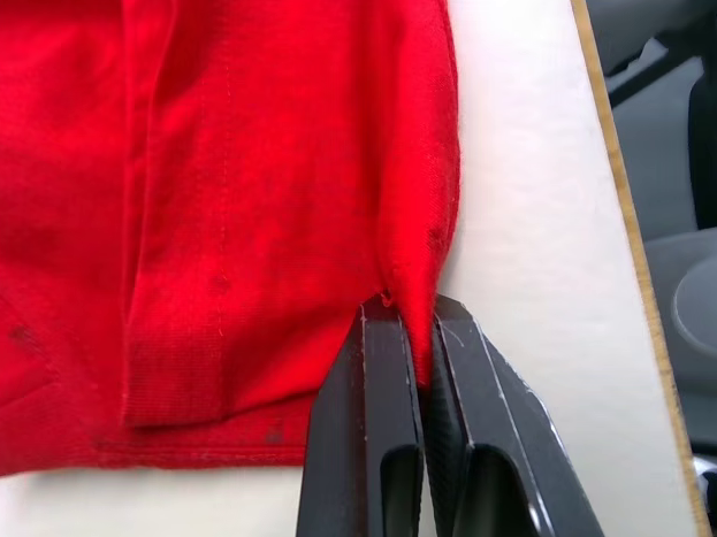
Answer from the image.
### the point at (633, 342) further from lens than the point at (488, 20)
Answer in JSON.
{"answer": false}

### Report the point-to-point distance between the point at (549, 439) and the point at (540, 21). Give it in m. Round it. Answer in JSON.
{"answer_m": 0.11}

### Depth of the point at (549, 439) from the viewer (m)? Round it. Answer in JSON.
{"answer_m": 0.06}

